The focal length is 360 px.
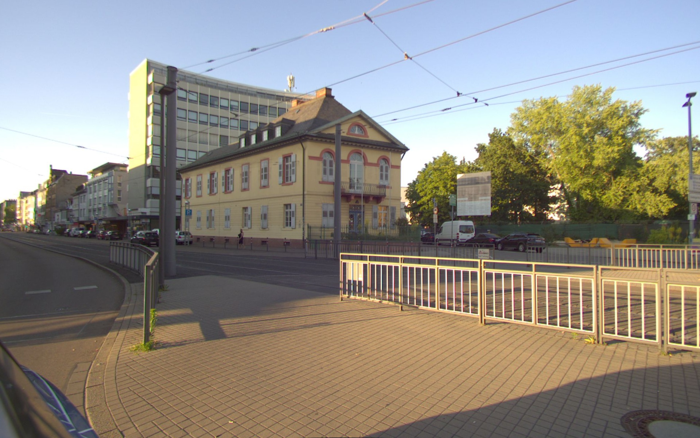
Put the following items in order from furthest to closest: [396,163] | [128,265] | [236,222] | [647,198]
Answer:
[647,198] > [236,222] > [396,163] > [128,265]

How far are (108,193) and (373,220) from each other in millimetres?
64942

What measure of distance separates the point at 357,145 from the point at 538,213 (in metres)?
42.6

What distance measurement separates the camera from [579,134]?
46102 mm

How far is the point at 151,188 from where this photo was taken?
56.6m

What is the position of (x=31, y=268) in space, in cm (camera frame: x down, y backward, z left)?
(206, -1533, 1317)

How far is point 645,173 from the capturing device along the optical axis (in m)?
47.6

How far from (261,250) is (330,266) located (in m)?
15.7

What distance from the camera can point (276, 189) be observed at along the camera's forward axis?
3234 centimetres

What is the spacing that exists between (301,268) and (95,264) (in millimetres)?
9314

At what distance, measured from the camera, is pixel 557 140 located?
49.0 metres

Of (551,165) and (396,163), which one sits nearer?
(396,163)

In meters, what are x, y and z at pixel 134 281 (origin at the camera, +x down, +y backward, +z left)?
(1.72, -10.01, 5.77)

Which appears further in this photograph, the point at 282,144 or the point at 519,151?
the point at 519,151

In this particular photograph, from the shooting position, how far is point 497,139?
5752cm

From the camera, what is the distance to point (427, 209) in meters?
77.2

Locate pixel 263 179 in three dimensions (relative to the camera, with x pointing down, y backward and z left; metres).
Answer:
(-3.44, -33.65, 7.49)

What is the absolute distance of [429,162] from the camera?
75729 millimetres

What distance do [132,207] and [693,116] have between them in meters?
69.4

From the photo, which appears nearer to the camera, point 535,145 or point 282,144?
point 282,144

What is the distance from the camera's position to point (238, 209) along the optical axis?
36926 millimetres

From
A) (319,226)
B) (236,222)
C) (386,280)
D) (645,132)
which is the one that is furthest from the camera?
(645,132)

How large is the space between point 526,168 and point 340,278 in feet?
169
